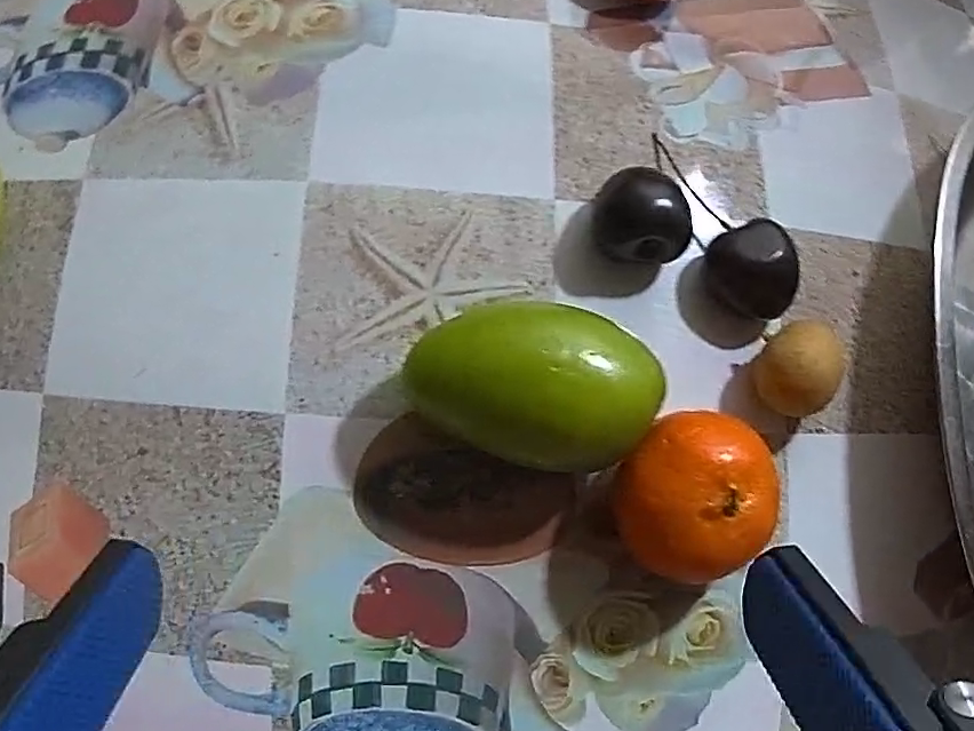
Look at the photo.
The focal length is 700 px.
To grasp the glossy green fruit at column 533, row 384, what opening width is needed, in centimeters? approximately 3.5 cm
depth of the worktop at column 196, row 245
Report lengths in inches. approximately 6.9 in
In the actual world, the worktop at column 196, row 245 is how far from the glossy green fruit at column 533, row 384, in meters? approximately 0.097 m
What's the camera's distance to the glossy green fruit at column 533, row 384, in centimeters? approximately 14.3 cm
